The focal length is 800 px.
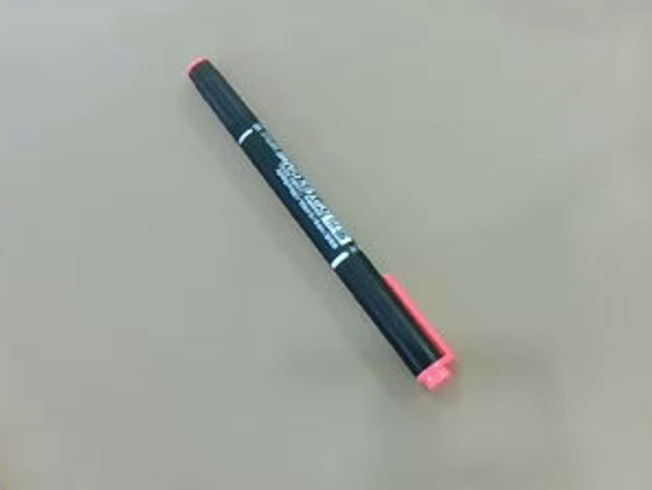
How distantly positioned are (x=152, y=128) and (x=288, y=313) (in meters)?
0.082

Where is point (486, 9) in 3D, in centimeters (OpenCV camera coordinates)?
(5.6, -8.3, 27.0)

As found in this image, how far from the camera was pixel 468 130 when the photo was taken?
26.1 cm

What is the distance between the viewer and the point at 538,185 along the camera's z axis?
0.254m

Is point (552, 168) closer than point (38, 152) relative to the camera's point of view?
Yes

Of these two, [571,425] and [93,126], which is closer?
[571,425]

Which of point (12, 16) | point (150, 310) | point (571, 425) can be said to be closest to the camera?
point (571, 425)

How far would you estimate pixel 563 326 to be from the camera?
24.3cm

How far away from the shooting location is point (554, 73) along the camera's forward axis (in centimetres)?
26.2

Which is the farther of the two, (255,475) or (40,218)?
(40,218)

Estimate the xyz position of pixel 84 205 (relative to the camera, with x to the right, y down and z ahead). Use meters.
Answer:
(-0.085, -0.015, 0.272)

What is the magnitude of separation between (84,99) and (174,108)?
0.118 feet

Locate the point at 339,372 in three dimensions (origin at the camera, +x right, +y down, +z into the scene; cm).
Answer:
(0.4, 4.0, 24.8)

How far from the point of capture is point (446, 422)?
0.790ft

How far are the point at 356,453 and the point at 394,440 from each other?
1.2cm

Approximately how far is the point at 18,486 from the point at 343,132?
165 millimetres

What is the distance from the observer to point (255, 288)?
0.844 ft

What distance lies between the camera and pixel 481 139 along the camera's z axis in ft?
0.852

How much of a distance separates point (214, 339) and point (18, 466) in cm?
8.3

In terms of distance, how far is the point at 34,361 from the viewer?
0.856 feet

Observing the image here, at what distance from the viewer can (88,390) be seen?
0.257m

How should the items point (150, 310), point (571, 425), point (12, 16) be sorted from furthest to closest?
point (12, 16) → point (150, 310) → point (571, 425)

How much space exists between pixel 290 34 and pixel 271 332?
4.16 inches
